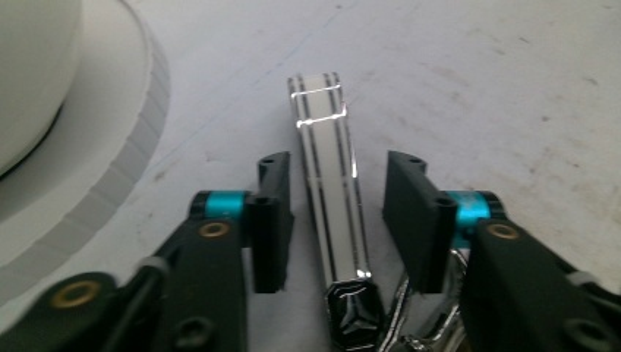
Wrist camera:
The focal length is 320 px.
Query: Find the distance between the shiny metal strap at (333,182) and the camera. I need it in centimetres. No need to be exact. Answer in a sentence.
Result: The shiny metal strap at (333,182) lies at roughly 10 centimetres from the camera.
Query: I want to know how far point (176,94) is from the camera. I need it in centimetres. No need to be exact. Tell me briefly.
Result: Along the camera's viewing axis, point (176,94) is 14 centimetres out.
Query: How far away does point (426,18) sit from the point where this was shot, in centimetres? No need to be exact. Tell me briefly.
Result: Measured from the camera, point (426,18) is 15 centimetres away.
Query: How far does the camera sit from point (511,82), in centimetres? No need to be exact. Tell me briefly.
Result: The photo places point (511,82) at a depth of 14 centimetres.
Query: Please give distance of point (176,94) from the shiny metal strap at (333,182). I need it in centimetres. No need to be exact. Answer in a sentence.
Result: The segment joining point (176,94) and the shiny metal strap at (333,182) has a length of 8 centimetres.
